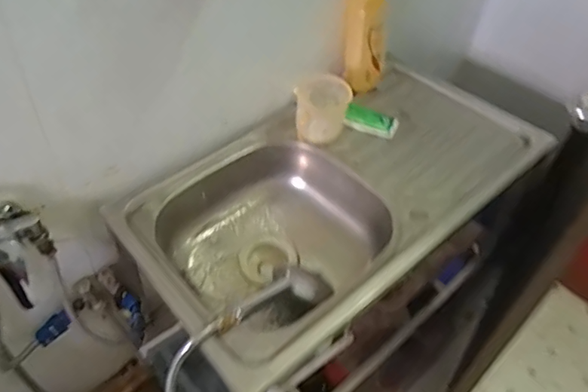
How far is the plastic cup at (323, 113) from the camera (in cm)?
91.7
